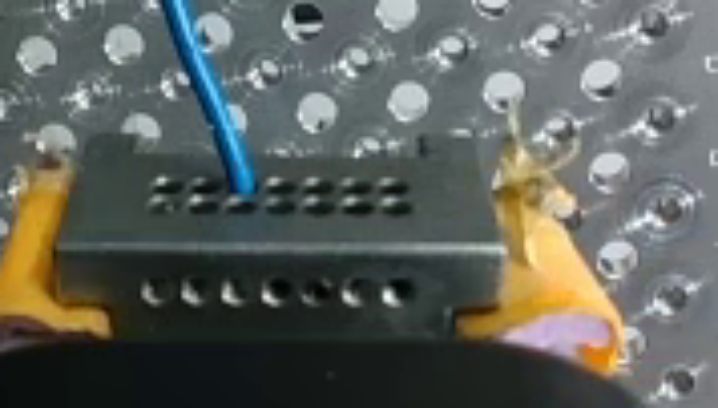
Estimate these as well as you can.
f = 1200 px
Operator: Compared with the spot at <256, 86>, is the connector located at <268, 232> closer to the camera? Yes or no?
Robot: yes
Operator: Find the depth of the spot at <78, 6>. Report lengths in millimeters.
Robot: 258 millimeters
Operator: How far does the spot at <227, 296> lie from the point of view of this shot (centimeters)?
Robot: 11.7 centimeters
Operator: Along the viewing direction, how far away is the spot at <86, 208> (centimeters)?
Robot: 12.0 centimeters
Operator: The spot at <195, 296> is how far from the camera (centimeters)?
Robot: 11.7 centimeters
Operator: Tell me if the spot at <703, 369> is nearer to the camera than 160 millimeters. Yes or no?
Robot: no
